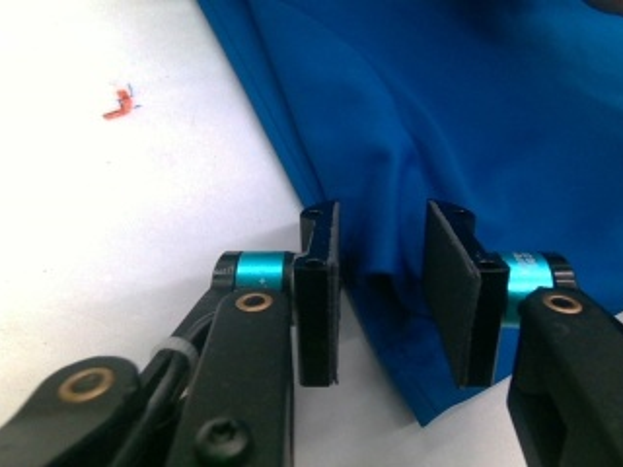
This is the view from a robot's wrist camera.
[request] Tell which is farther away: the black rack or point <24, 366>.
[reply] no black rack in this image
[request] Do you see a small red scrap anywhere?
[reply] yes
